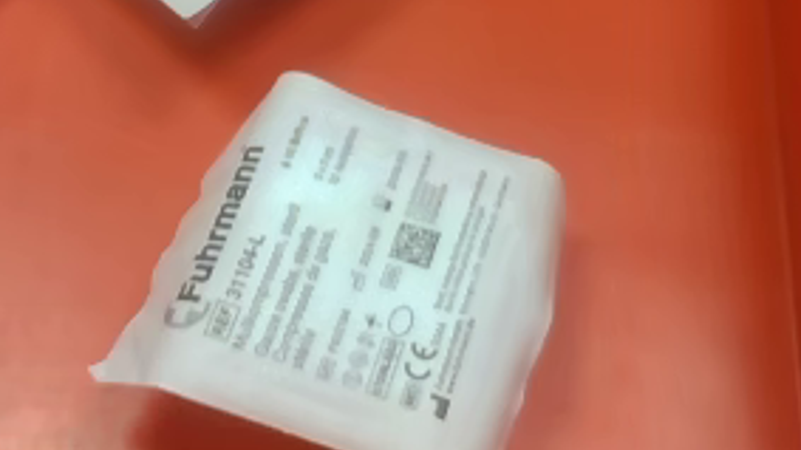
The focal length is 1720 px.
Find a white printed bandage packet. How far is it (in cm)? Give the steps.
Location: (352, 298)
Endpoints: (184, 221), (538, 349)
Span in pixels = √((538 - 184)² + (349 - 221)²) = 376 px
Physical span ≈ 7.4 cm
Distance = focal length × physical span / span in pixels = 1720 × 7.4 / 376 = 33.9 cm
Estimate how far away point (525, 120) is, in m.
0.386
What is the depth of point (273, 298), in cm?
32.7
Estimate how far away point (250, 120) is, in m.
0.352
